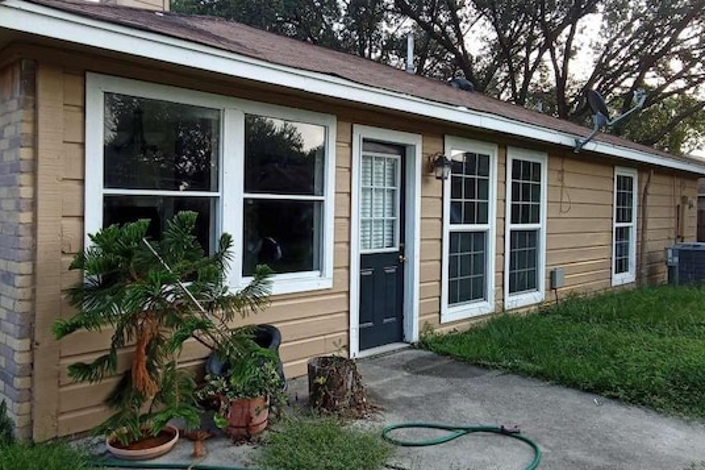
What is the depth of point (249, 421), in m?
3.168
